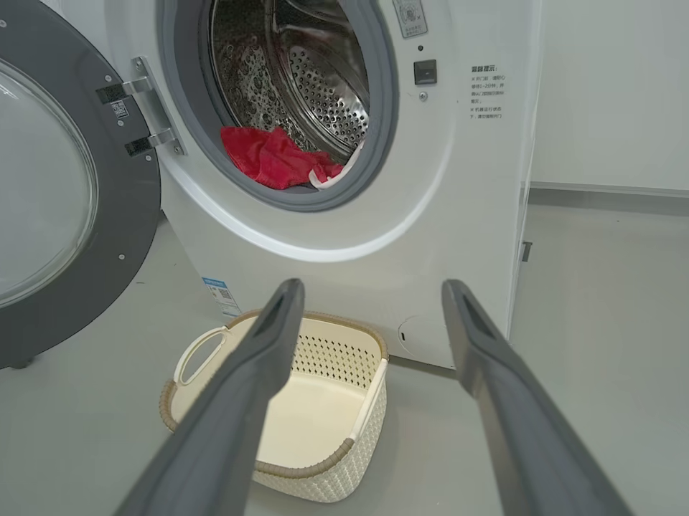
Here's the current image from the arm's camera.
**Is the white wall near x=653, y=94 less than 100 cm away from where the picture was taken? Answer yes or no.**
Yes.

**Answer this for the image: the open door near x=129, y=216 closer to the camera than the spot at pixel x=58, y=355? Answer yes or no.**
Yes.

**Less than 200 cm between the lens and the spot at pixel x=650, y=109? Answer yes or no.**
Yes.

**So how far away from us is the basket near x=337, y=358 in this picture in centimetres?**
57.3

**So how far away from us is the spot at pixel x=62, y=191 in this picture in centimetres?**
44.6

